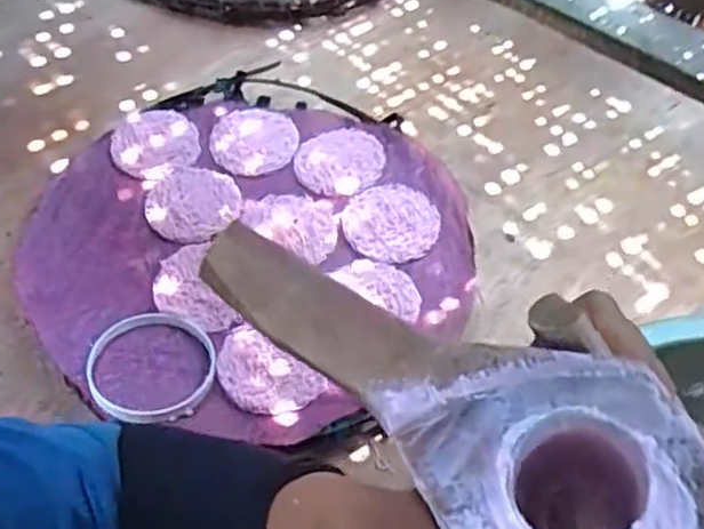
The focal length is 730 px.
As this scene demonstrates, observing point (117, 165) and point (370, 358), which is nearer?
point (370, 358)

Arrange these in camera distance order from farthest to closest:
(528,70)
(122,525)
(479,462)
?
(528,70) → (122,525) → (479,462)

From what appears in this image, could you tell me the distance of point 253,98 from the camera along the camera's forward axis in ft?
2.269

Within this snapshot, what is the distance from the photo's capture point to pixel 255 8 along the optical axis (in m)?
0.748

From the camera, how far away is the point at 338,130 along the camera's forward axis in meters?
0.665

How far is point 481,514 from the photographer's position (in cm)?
19.8

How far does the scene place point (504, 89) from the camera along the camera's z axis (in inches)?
29.40

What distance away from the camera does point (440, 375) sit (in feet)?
0.704

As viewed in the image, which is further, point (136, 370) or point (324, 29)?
point (324, 29)

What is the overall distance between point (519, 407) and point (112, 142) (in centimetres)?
53.0

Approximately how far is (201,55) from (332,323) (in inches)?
22.21

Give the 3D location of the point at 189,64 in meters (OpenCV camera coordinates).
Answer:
(-0.164, -0.202, 0.717)

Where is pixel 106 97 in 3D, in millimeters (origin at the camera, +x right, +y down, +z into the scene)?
(-238, -162, 688)

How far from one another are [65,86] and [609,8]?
2.044 ft

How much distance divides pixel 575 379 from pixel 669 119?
1.962 ft

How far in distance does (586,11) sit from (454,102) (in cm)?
25.3

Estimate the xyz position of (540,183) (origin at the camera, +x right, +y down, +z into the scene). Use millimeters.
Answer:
(170, -74, 672)

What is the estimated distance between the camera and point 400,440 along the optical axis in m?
0.211

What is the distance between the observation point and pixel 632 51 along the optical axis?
0.826m

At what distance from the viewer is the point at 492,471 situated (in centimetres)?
20.1

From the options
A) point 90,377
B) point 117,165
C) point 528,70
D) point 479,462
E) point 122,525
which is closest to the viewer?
point 479,462

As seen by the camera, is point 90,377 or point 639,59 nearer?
point 90,377

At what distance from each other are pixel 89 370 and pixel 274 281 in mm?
310
